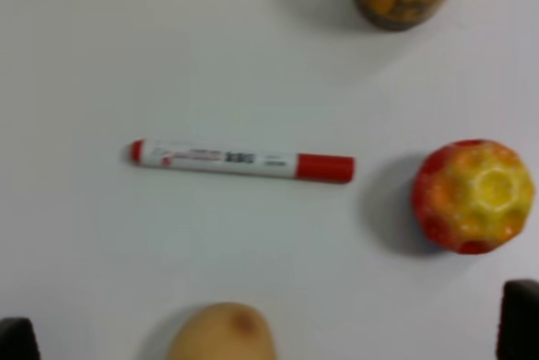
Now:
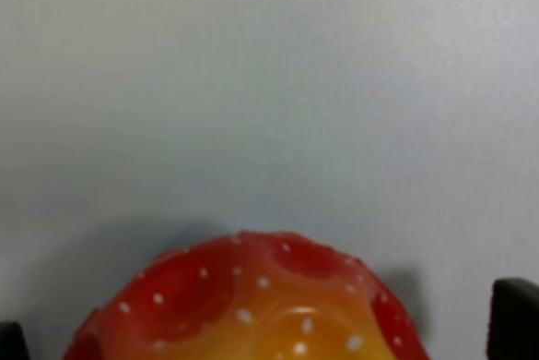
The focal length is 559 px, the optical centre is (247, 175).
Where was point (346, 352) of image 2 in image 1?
[523, 171]
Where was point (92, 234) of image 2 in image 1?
[421, 163]
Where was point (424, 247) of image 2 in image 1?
[536, 198]
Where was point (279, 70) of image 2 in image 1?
[493, 126]
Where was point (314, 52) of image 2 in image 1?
[506, 123]
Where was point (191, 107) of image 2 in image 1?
[462, 131]
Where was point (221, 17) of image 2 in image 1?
[477, 106]
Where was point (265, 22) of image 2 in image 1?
[491, 111]
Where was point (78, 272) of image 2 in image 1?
[414, 174]
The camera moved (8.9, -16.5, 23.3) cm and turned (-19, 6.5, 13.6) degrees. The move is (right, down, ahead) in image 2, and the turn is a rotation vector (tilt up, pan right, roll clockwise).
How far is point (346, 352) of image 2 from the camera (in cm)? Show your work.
Same point in image 1: (523, 171)
Lens distortion: small
Without the rotation = (523, 171) rotated by (19, -6.5, -13.6) degrees = (435, -77)
Disparity in y = -77 − 352 = -429 px
Pixels from centre = -77 − 175 = -252 px
Depth = (focal length × move down − pixels from centre × move ahead) / disparity = (559 × (-16.5) − (-252) × 23.3) / (-429) = (-9223.5 − (-5871.6)) / (-429) = -3351.9 / (-429) = 7.8 cm
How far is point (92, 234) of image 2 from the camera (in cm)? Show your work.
Same point in image 1: (421, 163)
Lens distortion: small
Without the rotation = (421, 163) rotated by (19, -6.5, -13.6) degrees = (333, -63)
Disparity in y = -63 − 234 = -297 px
Pixels from centre = -63 − 175 = -238 px
Depth = (focal length × move down − pixels from centre × move ahead) / disparity = (559 × (-16.5) − (-238) × 23.3) / (-297) = (-9223.5 − (-5545.4)) / (-297) = -3678.1 / (-297) = 12.4 cm
